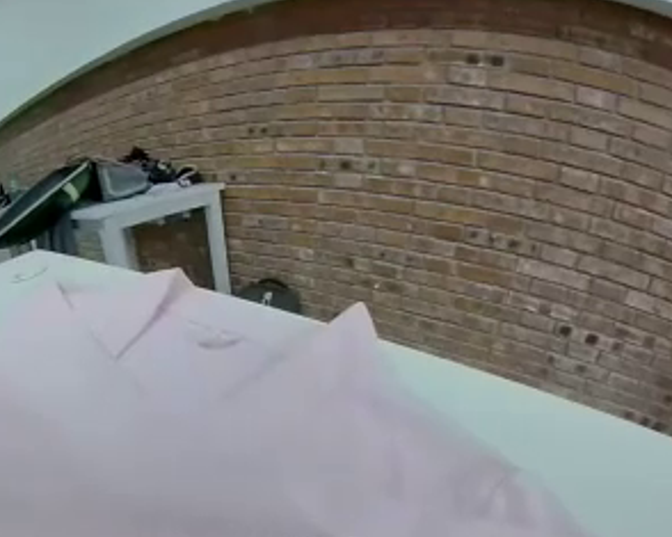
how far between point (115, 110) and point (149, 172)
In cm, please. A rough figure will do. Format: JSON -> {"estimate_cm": 68}
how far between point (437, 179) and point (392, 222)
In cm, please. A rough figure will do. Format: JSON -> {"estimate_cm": 21}
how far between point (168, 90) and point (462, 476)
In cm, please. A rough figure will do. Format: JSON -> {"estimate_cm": 182}
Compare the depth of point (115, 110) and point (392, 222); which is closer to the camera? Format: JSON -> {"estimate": "point (392, 222)"}
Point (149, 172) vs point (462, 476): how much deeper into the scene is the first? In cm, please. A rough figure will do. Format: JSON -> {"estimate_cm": 122}
